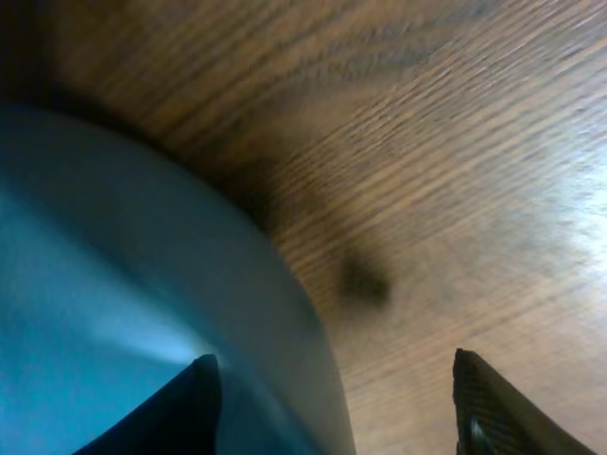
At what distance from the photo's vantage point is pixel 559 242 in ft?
0.34

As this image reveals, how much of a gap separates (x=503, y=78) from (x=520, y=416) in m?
0.07

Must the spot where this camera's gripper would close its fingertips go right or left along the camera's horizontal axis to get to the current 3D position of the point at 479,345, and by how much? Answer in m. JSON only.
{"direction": "right", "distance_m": 0.047}

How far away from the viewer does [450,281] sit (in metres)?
0.11

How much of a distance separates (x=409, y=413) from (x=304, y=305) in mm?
56

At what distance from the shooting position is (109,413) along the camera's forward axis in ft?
0.46

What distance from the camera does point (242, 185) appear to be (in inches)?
4.30

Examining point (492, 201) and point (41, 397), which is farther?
point (41, 397)

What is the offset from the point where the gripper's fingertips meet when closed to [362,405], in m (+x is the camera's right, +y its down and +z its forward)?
(0.014, 0.024, 0.039)

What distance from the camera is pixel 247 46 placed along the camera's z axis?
96 mm

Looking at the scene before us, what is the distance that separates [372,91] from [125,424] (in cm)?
8.2

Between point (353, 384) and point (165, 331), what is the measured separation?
6.0cm

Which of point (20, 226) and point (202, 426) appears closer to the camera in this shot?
point (202, 426)

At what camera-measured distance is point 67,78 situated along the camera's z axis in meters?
0.10

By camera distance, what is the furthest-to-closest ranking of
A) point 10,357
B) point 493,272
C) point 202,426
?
1. point 10,357
2. point 493,272
3. point 202,426

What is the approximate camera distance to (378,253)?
111 millimetres

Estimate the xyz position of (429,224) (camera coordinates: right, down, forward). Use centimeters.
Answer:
(3.3, -0.1, 10.6)

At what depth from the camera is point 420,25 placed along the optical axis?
0.291 ft

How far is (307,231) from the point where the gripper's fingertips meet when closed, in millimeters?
38

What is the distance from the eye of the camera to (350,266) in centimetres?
11.4

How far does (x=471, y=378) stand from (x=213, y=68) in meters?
0.09

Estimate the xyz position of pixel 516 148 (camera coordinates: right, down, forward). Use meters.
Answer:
(0.051, -0.019, 0.096)

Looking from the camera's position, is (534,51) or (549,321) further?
(549,321)

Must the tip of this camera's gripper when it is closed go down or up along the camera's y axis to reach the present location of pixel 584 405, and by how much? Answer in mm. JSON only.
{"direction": "down", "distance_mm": 21}

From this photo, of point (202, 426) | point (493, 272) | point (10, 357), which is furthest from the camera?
point (10, 357)

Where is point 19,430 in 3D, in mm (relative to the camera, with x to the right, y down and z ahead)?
(-99, 71, 149)

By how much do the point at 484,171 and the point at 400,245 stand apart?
0.03 m
